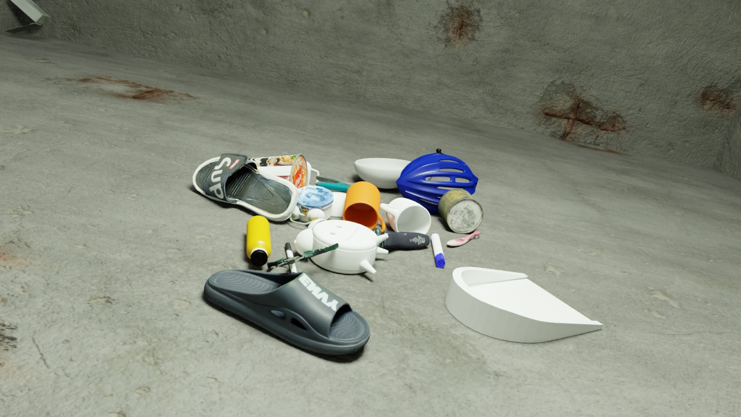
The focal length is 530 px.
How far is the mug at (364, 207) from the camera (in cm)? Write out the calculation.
Opposite edges: (366, 181), (367, 227)
Physical size parallel to the image plane: about 10.1 cm
Size in pixels = sqrt((367 - 366)^2 + (227 - 181)^2) = 46 px
Distance = focal length * physical size / size in pixels = 530 * 10.1 / 46 = 116.4 cm
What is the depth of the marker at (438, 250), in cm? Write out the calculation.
Opposite edges: (434, 232), (441, 268)
Physical size parallel to the image plane: about 7.6 cm
Size in pixels = sqrt((441 - 434)^2 + (268 - 232)^2) = 37 px
Distance = focal length * physical size / size in pixels = 530 * 7.6 / 37 = 108.9 cm
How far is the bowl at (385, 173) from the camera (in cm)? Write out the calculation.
Opposite edges: (354, 161), (406, 165)
Physical size parallel to the image plane: about 14.6 cm
Size in pixels = sqrt((406 - 354)^2 + (165 - 161)^2) = 52 px
Distance = focal length * physical size / size in pixels = 530 * 14.6 / 52 = 148.8 cm
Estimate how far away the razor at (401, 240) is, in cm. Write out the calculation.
Opposite edges: (379, 243), (429, 243)
Physical size parallel to the image plane: about 10.2 cm
Size in pixels = 429 - 379 = 50 px
Distance = focal length * physical size / size in pixels = 530 * 10.2 / 50 = 108.1 cm
